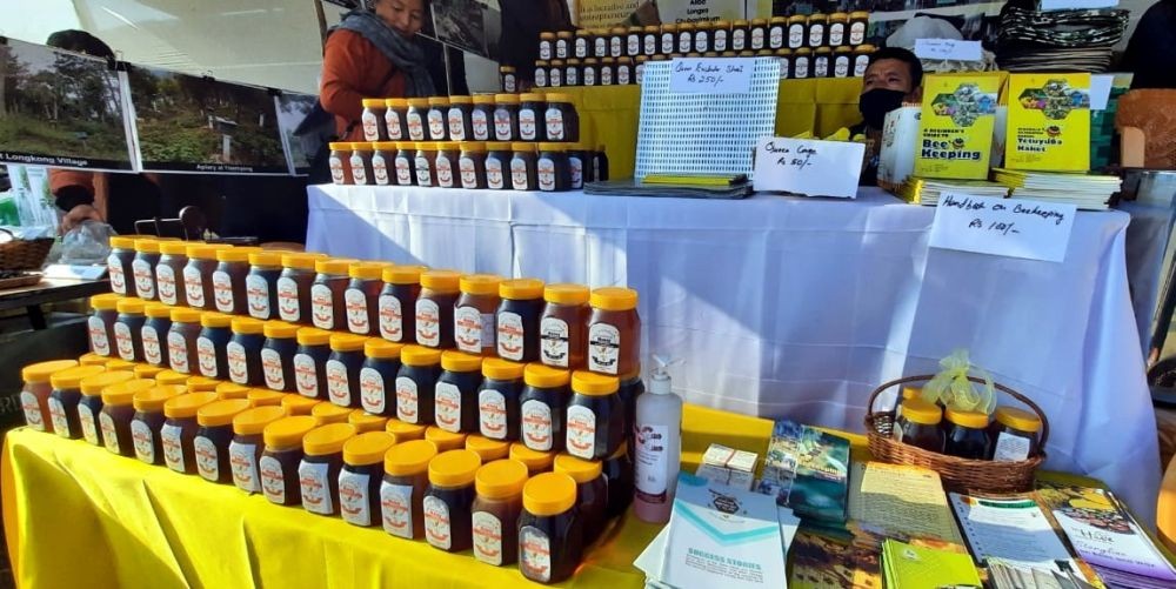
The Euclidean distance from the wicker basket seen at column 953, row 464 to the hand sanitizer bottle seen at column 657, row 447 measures 17.4 inches.
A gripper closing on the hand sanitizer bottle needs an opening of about 2.4 inches.
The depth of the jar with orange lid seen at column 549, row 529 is 31.1 inches.
